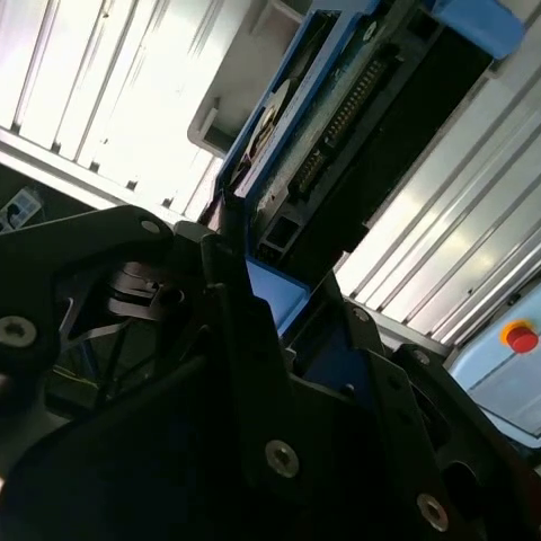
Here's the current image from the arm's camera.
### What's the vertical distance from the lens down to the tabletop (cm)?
43.2cm.

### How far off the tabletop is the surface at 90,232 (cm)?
34.3cm.

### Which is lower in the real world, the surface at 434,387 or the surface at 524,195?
The surface at 524,195.

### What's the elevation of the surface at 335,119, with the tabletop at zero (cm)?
30.8cm.

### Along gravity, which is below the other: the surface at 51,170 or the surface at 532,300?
The surface at 51,170.

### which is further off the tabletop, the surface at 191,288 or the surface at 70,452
The surface at 70,452.

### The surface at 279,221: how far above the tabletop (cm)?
31.3cm.

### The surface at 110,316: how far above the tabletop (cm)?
34.4cm.

